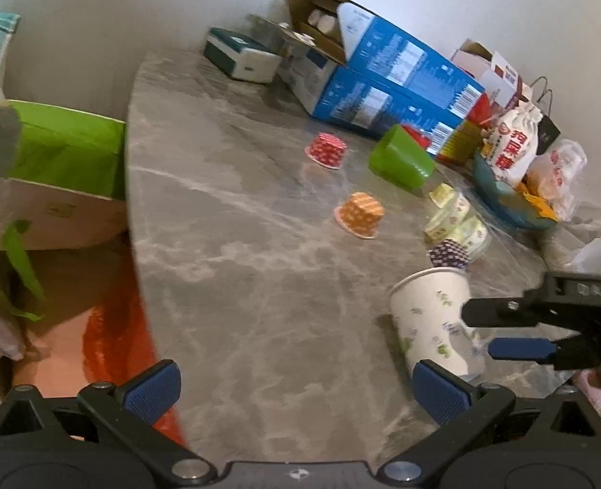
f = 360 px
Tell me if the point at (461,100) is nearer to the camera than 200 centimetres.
Yes
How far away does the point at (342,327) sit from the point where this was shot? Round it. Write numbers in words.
Twenty-six centimetres
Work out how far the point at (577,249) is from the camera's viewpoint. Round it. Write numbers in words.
Sixty centimetres
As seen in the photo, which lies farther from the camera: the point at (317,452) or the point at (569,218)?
The point at (569,218)
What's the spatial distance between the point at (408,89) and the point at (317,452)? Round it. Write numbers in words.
Fifty-eight centimetres
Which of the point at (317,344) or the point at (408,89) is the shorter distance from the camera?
The point at (317,344)
